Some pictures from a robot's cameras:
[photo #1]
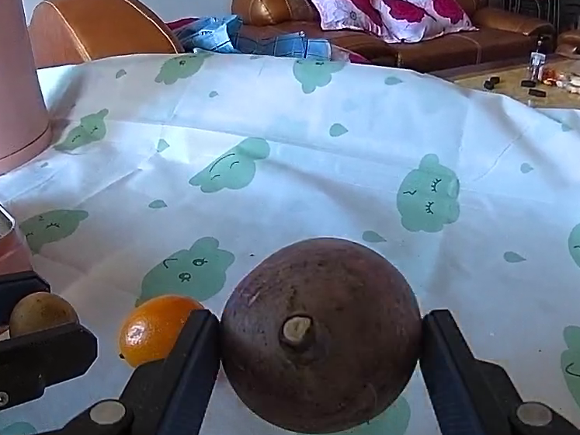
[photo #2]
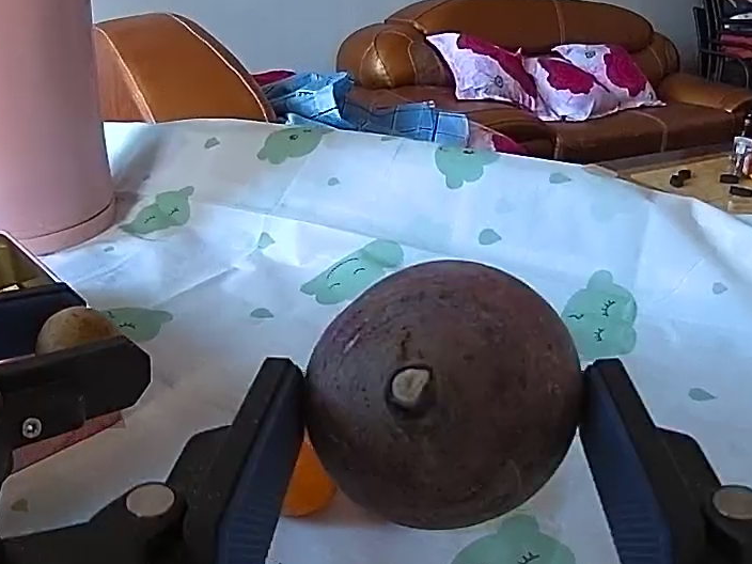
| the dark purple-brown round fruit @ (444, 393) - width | 4.9 cm |
